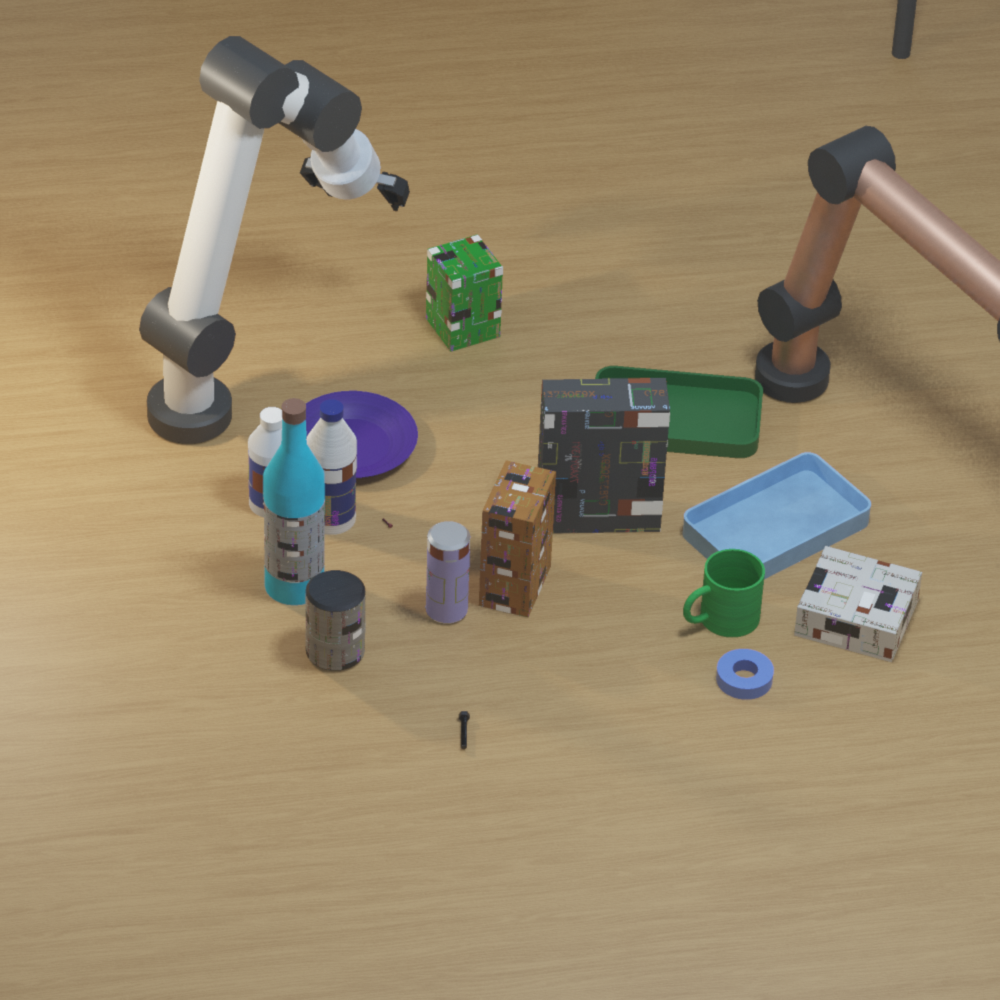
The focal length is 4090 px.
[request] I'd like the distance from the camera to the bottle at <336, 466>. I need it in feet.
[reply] Its depth is about 17.0 feet.
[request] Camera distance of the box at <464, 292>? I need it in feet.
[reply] It's about 18.0 feet away.
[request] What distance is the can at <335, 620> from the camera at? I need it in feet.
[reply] The depth is 16.5 feet.
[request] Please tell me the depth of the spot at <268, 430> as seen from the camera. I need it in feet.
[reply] The camera is 17.1 feet from the spot at <268, 430>.
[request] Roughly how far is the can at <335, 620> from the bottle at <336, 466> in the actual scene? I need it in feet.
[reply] approx 0.8 feet
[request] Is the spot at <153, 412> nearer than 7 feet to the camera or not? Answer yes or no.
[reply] No.
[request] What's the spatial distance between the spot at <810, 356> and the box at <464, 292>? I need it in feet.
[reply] Around 1.5 feet, point to point.
